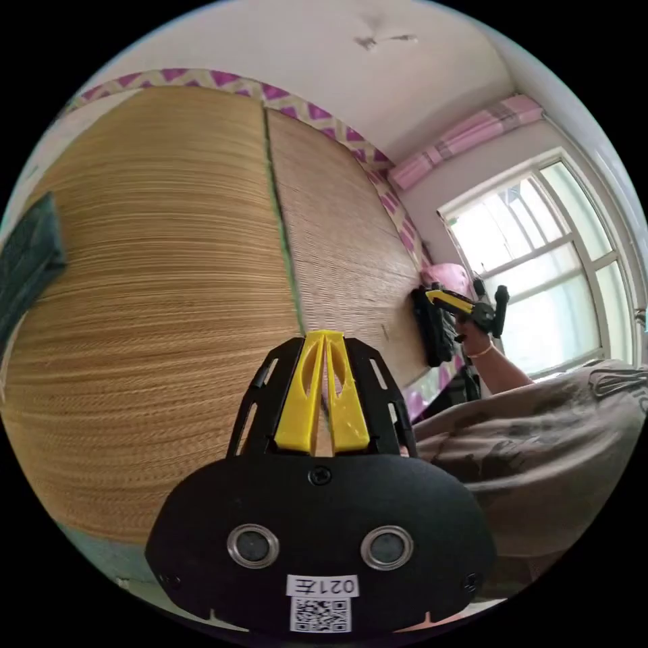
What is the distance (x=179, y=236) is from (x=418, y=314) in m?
1.09

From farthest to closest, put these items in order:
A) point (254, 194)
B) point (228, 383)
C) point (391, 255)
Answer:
point (391, 255), point (254, 194), point (228, 383)

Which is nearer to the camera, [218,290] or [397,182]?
[218,290]

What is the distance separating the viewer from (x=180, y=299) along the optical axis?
316 mm

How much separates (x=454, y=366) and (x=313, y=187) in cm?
153.8

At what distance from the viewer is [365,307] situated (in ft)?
2.35

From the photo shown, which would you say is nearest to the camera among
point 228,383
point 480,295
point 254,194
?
point 228,383

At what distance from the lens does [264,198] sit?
536 millimetres

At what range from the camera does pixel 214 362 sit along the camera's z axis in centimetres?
33.2

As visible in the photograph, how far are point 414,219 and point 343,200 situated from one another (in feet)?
4.81

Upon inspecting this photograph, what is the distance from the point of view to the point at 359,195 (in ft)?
3.63

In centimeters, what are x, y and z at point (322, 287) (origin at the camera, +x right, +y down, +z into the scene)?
(-1.2, -13.6, 59.5)

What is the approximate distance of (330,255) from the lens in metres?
0.67

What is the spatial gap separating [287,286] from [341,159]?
59.33 inches

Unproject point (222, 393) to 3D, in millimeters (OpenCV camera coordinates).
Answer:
(-202, 122, 326)

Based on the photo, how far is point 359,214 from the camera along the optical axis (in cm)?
98.3

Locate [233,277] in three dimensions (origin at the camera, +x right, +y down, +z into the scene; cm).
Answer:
(-21.7, -12.5, 40.6)

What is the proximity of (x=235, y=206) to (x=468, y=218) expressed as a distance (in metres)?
2.30

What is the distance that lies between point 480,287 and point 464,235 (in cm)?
62.4

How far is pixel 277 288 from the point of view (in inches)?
18.81

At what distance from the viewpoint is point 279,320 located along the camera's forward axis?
1.488 ft

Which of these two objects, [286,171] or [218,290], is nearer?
[218,290]
